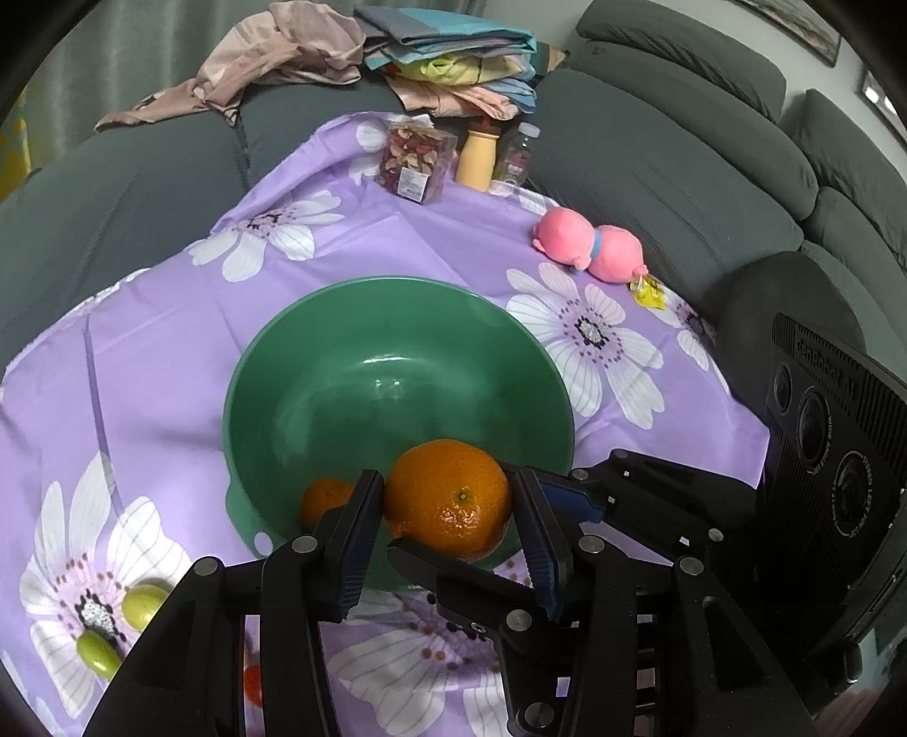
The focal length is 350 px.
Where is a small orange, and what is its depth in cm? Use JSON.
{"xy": [445, 490], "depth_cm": 10.3}
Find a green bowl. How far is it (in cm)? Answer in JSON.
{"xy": [367, 369], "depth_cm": 27.3}
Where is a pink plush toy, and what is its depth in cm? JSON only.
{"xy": [565, 236], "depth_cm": 43.9}
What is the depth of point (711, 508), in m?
0.105
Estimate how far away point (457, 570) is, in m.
0.088
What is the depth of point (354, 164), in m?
0.460
